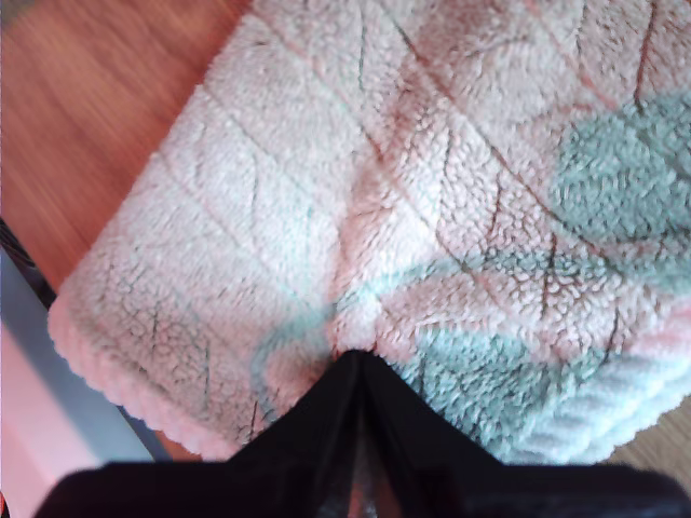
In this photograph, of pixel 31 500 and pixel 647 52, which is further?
pixel 31 500

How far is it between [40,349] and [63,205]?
0.206 feet

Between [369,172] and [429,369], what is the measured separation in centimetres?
5.0

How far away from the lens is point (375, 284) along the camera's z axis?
0.12m

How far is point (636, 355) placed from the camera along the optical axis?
0.331ft

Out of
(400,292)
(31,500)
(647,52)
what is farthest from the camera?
(31,500)

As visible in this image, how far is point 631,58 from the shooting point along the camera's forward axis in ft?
0.32

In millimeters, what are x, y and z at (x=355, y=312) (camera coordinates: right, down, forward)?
(1, 13, 122)

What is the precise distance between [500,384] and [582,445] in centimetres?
2.1

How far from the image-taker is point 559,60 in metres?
0.10

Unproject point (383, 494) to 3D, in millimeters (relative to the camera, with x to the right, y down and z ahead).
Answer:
(6, 46, 98)

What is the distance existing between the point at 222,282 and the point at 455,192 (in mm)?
67

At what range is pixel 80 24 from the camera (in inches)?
6.26

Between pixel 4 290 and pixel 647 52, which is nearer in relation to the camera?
pixel 647 52

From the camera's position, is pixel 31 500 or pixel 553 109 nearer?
pixel 553 109

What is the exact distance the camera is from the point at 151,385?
0.14 meters

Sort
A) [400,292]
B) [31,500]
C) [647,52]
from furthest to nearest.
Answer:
[31,500] → [400,292] → [647,52]

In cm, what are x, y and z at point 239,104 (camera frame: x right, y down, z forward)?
(-3.0, -4.2, 13.0)

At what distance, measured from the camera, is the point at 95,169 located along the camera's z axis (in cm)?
16.3

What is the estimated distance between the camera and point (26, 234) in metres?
0.18

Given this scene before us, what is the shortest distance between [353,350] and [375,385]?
0.02m

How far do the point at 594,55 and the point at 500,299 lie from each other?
55mm

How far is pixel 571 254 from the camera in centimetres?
10.7
